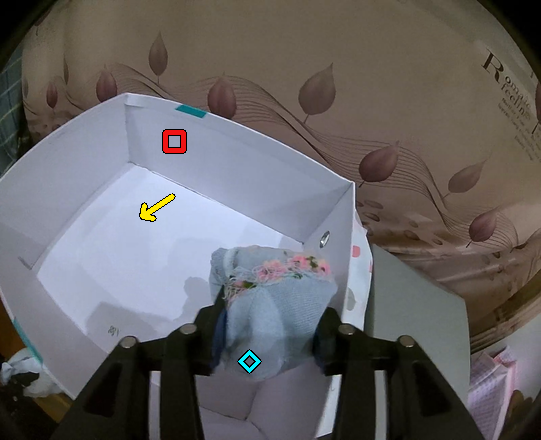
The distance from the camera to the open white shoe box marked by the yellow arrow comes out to 211 millimeters.
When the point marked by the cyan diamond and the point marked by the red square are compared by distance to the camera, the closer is the point marked by the cyan diamond.
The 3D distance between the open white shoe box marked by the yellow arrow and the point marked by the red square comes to 94 millimeters.
